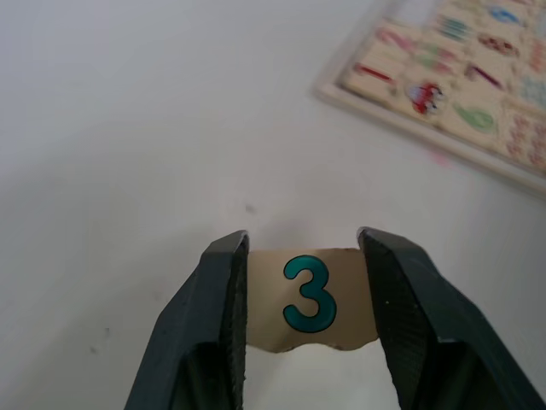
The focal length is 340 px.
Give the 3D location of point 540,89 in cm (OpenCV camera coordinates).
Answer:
(15.0, -6.5, 18.6)

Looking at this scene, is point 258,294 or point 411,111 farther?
point 411,111

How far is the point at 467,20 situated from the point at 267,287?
22.7cm

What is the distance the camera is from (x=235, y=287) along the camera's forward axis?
2.83 inches

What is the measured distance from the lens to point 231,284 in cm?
7.2

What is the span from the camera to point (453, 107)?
0.172 m

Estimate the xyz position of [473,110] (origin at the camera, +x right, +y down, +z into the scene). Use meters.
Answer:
(0.104, -0.048, 0.172)

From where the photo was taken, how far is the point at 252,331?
0.089 m

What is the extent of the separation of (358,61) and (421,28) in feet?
0.194

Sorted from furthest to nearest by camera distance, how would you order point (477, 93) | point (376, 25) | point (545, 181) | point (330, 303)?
point (376, 25) → point (477, 93) → point (545, 181) → point (330, 303)

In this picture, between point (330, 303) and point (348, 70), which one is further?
point (348, 70)

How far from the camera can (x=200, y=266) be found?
0.078m

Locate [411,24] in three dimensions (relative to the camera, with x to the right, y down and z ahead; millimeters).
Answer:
(88, -114, 210)

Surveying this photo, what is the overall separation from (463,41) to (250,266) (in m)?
0.201

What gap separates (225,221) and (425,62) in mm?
148

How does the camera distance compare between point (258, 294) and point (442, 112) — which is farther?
point (442, 112)

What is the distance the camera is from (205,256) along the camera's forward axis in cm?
8.2

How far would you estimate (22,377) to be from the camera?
0.101m

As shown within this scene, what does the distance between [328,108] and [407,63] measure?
5.9 centimetres

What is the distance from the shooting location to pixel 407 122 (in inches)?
6.57

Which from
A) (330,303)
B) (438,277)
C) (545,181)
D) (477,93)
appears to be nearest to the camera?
(438,277)

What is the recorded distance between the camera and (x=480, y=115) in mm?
171

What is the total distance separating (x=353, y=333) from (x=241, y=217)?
6.5cm
